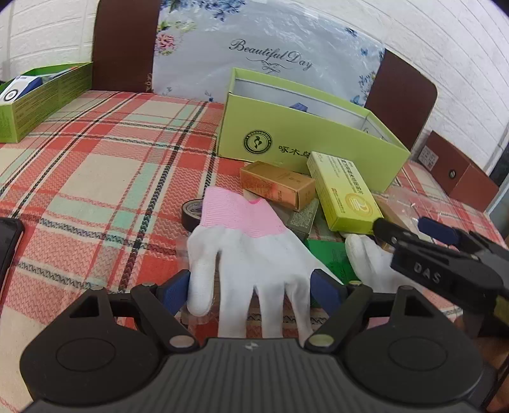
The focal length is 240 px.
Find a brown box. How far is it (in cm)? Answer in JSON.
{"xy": [285, 187], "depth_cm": 23.0}
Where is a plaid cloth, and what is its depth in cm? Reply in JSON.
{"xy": [98, 185], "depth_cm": 21.8}
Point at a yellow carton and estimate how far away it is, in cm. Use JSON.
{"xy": [350, 208], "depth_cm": 23.0}
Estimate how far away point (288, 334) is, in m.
0.151
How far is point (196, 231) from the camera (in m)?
0.189
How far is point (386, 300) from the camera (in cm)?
7.9
